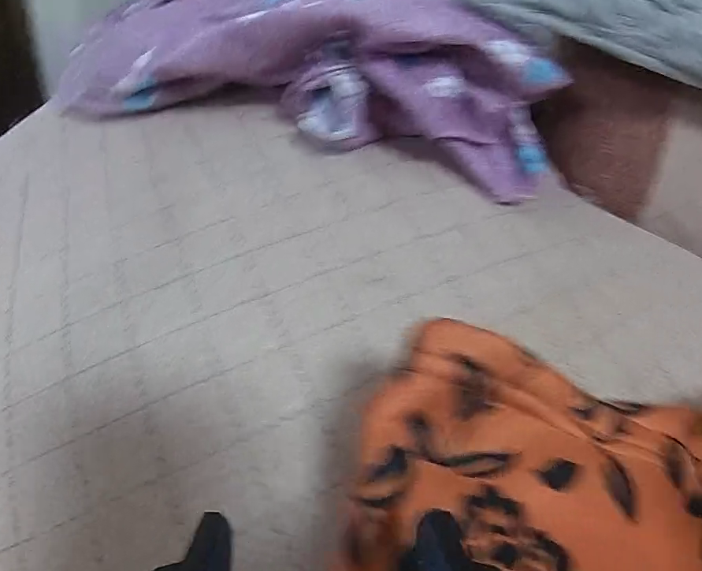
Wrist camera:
Check whether the distance from the camera to the pale quilted bed near x=49, y=371 exceeds 33cm. (yes/no)
Answer:
no
Where along the depth axis is the spot at x=140, y=160, counting from the camera? Tell me briefly.
Answer:
Close to 33.1cm.
Depth reading at the spot at x=100, y=309? Tell me briefly.
Answer:
The depth is 23.0cm.
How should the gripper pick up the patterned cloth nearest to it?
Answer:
It should pinch a raised fold of the cloth gently and lift it slowly to avoid dragging the surface beneath.
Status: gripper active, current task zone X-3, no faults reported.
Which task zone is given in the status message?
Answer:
Zone X-3
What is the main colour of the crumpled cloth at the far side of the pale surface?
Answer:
Light purple
Give me the depth of the spot at x=65, y=53. Tell me briefly.
Answer:
76.7cm or so.
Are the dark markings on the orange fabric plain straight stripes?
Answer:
No, the dark markings on the orange fabric form a floral and leaf-like pattern.
